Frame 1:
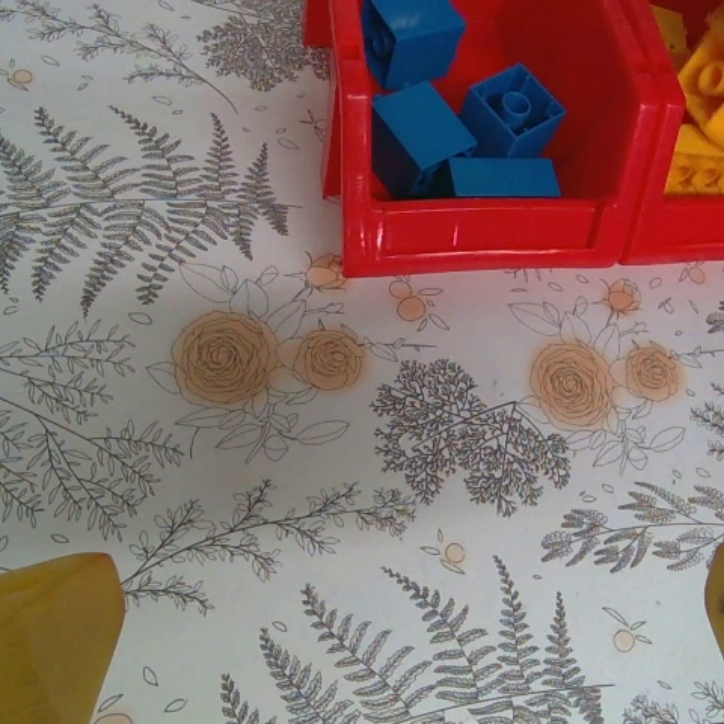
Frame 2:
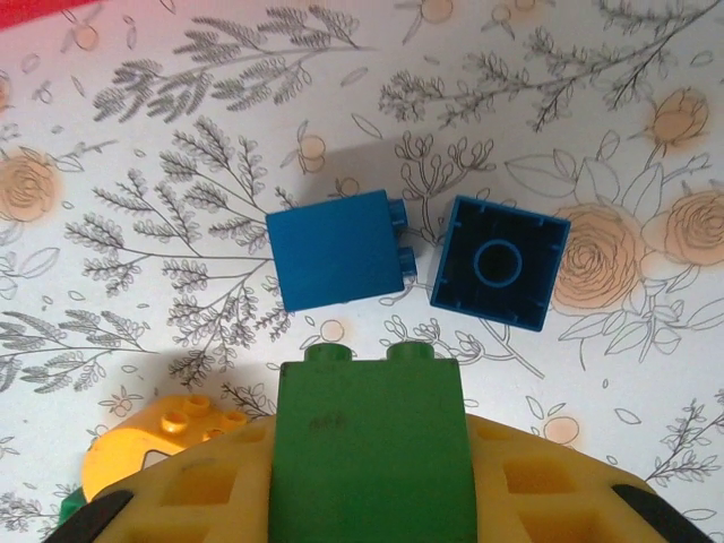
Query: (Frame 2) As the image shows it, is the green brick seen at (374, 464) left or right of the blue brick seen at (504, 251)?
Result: Left.
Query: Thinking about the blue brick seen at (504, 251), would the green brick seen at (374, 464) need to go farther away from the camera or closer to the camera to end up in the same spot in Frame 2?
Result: Farther.
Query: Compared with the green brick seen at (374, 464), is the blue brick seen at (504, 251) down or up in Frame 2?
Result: Up.
